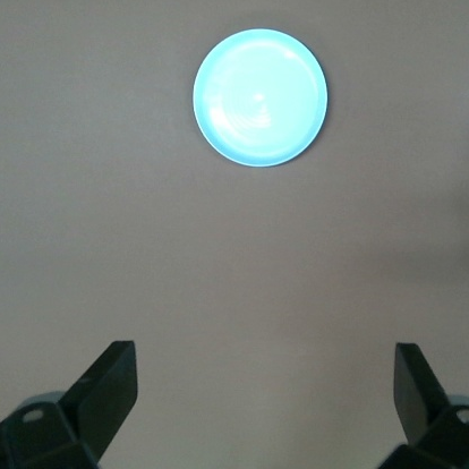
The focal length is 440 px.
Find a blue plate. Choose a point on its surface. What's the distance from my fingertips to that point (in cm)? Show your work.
Where the fingertips would meet: at (264, 368), depth: about 16.4 cm
Blue plate: at (261, 97), depth: about 61.3 cm
Ahead = object depth - fingertip depth = 61.3 - 16.4 = 44.9 cm
Right of the fingertips: about -3.3 cm
Down from the fingertips: about -20.7 cm
Straight-line distance = sqrt(ahead^2 + right^2 + down^2) = sqrt(44.9^2 + (-3.3)^2 + (-20.7)^2) = 49.6 cm
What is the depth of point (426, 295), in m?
0.635
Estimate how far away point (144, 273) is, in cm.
66.0
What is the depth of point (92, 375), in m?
0.126
